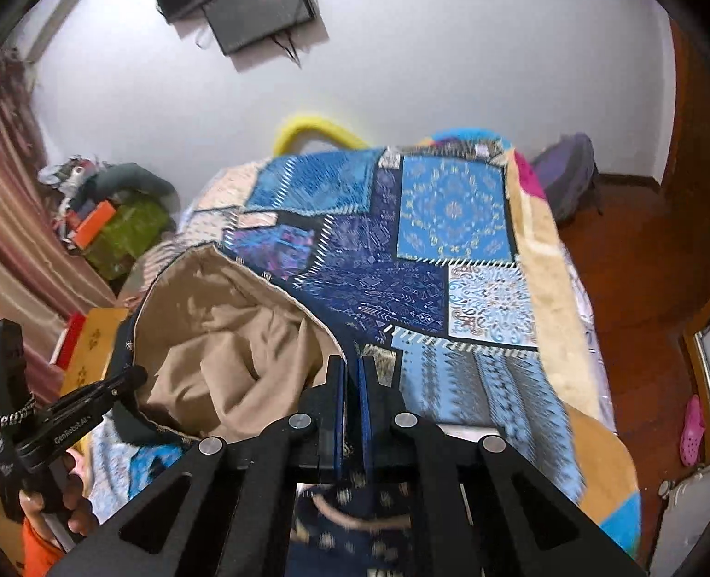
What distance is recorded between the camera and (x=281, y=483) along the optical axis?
5.2 cm

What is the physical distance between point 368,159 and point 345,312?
32.5cm

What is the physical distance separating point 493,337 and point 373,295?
0.164 metres

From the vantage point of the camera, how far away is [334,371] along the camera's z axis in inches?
4.17

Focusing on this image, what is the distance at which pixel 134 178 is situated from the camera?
1074mm

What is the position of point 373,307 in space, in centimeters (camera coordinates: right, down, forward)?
(2.2, 2.3, 33.9)

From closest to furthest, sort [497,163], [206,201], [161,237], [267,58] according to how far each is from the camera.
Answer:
[497,163], [206,201], [267,58], [161,237]

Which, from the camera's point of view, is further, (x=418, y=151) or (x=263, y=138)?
(x=263, y=138)

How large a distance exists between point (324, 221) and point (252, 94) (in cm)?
96.9

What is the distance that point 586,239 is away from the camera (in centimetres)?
93.1

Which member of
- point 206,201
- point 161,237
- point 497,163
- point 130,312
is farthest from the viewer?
point 161,237

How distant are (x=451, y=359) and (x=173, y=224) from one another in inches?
71.24

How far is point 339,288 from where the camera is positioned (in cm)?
38.1

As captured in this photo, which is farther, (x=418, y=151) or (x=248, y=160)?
(x=248, y=160)

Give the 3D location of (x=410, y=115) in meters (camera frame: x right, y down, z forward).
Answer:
(0.243, -0.749, 1.049)

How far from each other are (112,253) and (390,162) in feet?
4.853

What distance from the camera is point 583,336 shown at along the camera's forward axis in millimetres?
315

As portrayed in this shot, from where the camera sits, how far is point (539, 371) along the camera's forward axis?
0.896 ft

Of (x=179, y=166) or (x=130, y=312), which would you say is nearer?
(x=130, y=312)

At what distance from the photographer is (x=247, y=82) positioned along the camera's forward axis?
92.0 centimetres

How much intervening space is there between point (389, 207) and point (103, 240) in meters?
1.455

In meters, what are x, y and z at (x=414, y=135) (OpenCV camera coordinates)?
(0.270, -0.688, 1.128)

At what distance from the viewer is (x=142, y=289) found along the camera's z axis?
2.707ft
